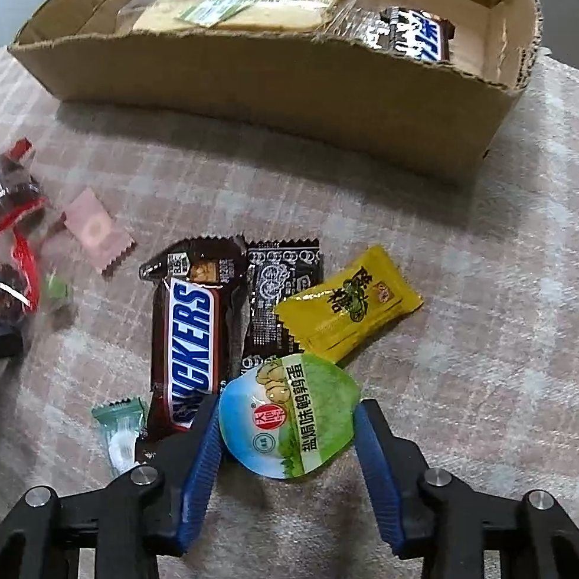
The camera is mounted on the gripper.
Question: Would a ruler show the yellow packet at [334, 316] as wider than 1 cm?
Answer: yes

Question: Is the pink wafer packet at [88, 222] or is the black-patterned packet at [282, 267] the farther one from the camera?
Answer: The pink wafer packet is the farther one.

